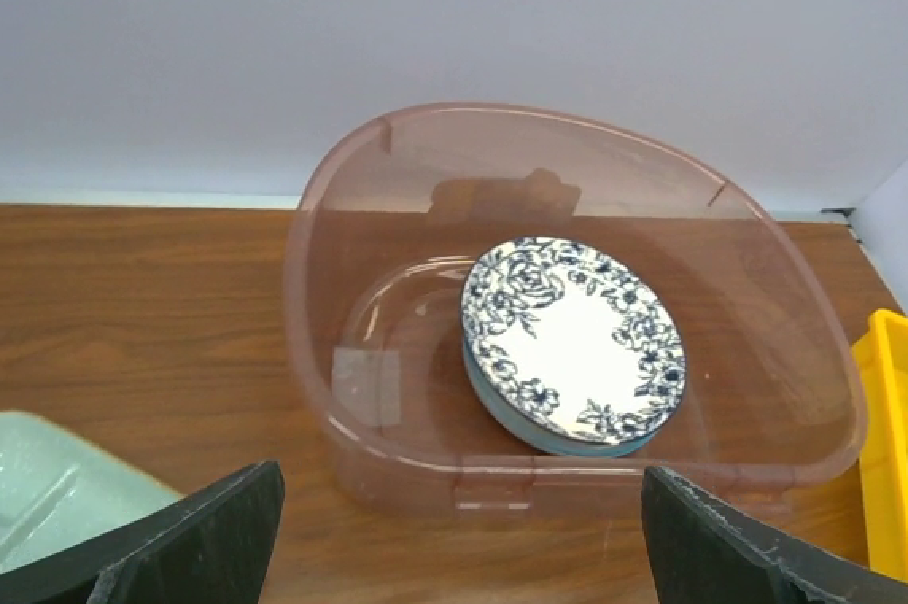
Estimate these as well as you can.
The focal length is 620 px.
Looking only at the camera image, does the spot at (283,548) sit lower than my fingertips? yes
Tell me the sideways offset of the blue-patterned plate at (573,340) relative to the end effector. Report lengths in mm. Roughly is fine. right by 82
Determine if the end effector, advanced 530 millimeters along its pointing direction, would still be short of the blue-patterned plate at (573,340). no
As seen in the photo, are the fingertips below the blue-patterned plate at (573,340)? yes
